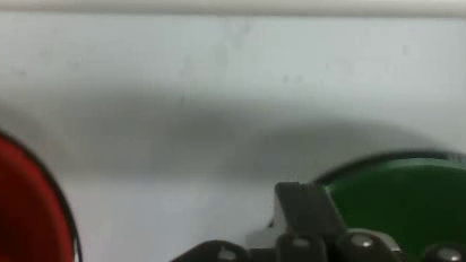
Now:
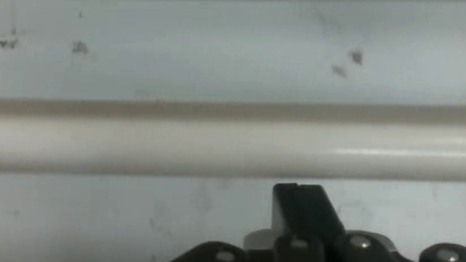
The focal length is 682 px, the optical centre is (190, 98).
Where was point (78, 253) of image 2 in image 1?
[124, 90]
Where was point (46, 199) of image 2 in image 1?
[98, 51]
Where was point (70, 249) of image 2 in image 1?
[118, 87]
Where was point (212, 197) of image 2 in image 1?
[226, 50]
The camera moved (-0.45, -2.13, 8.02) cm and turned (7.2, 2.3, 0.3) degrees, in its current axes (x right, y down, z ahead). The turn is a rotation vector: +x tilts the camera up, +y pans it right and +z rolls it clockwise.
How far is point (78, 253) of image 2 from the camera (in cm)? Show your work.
Match in image 1: (124, 90)
Lens distortion: small
Corrected for the turn = (124, 90) rotated by (-7.2, -2.3, -0.3) degrees = (96, 177)
Parallax in y = 177 − 253 = -76 px
Pixels from centre = 177 − 98 = 79 px
Depth = (focal length × move down − pixels from centre × move ahead) / parallax = (682 × (-2.13) − 79 × 8.02) / (-76) = (-1452.66 − 633.58) / (-76) = -2086.24 / (-76) = 27.5 cm
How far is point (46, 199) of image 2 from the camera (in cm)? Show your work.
Match in image 1: (98, 51)
Lens distortion: small
Corrected for the turn = (98, 51) rotated by (-7.2, -2.3, -0.3) degrees = (70, 137)
Parallax in y = 137 − 199 = -62 px
Pixels from centre = 137 − 98 = 39 px
Depth = (focal length × move down − pixels from centre × move ahead) / parallax = (682 × (-2.13) − 39 × 8.02) / (-62) = (-1452.66 − 312.78) / (-62) = -1765.44 / (-62) = 28.5 cm
